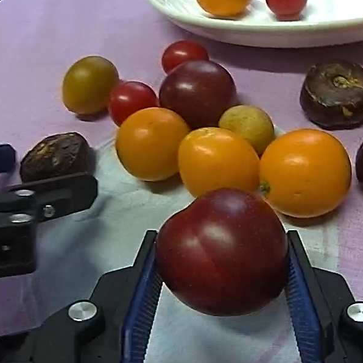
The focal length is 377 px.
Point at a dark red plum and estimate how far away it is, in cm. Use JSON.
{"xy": [225, 253], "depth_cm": 9.7}
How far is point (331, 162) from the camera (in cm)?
14.4
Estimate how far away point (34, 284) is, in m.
0.164
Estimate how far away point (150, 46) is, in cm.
29.0
